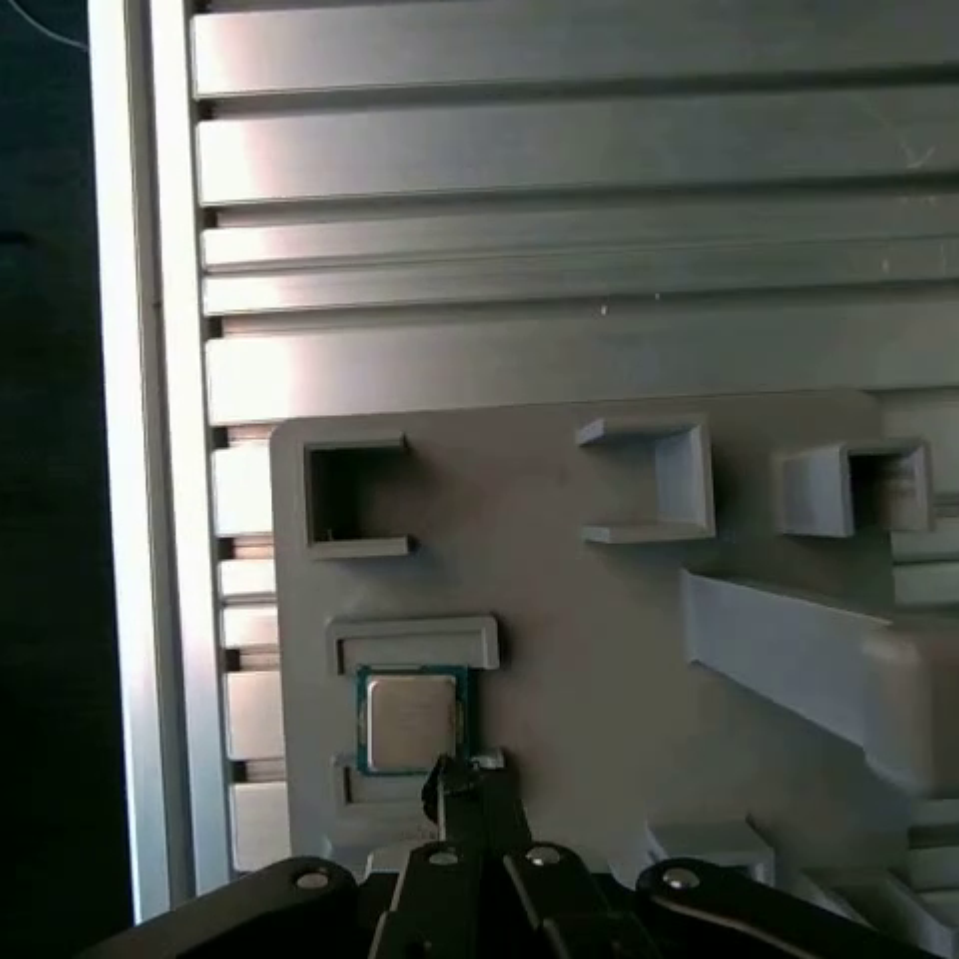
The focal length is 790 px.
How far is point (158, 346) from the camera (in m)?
0.288
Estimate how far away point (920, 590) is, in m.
0.286
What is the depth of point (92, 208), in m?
1.140
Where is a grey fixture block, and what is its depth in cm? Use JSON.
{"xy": [846, 488], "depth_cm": 24.0}
